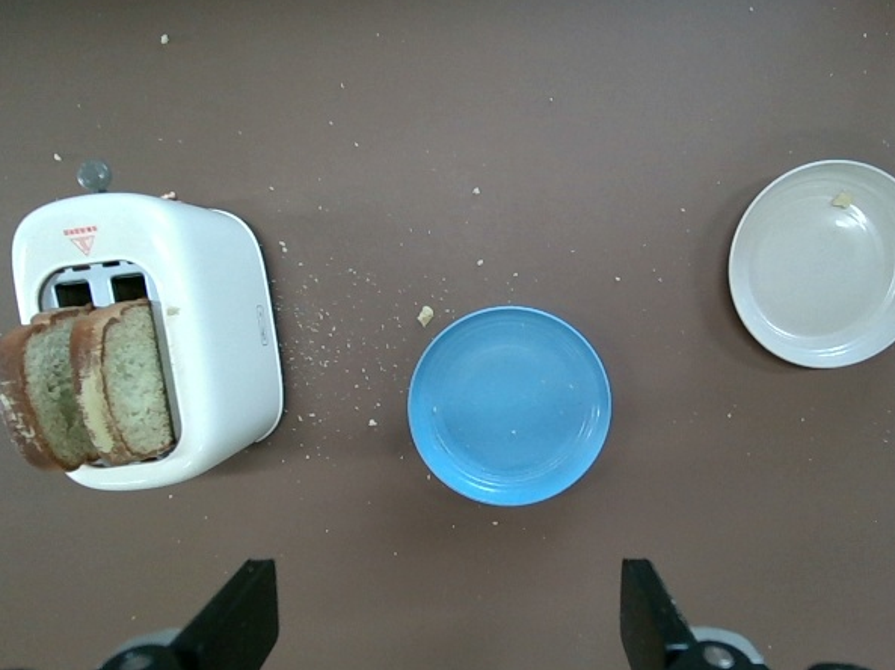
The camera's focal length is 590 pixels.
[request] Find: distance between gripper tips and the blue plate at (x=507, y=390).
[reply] 42.4 centimeters
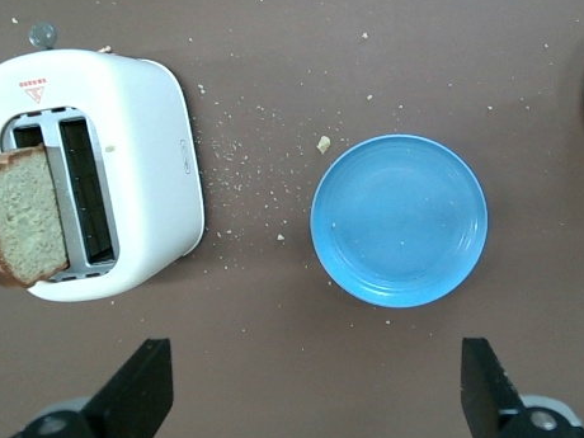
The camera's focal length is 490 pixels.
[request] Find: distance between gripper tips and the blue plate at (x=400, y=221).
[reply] 41.2 centimeters
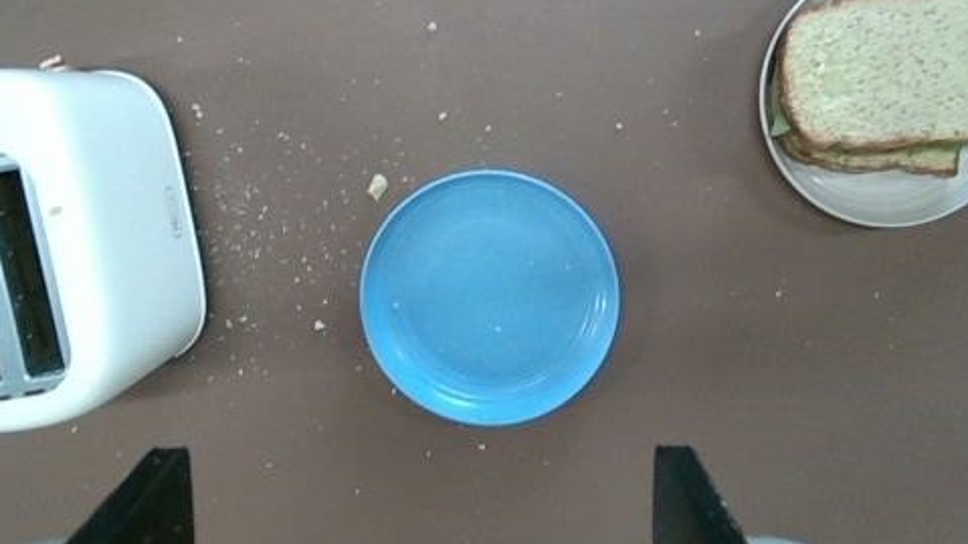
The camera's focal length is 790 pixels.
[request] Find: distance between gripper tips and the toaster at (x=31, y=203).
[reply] 39.4 centimeters
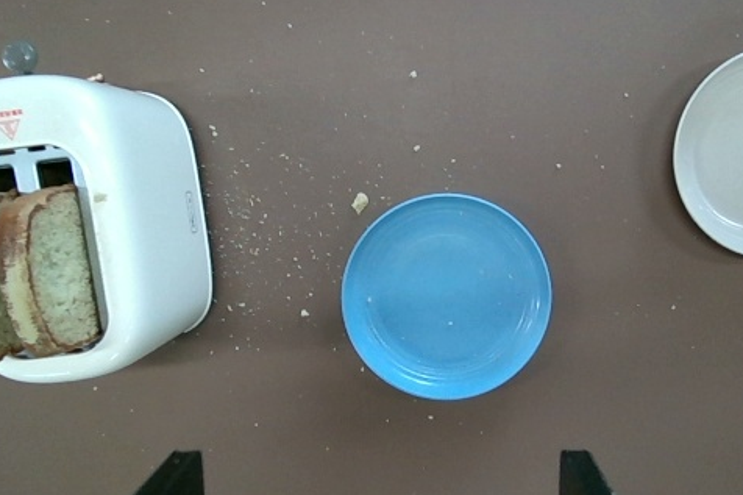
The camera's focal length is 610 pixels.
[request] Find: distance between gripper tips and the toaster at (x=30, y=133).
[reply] 38.8 centimeters
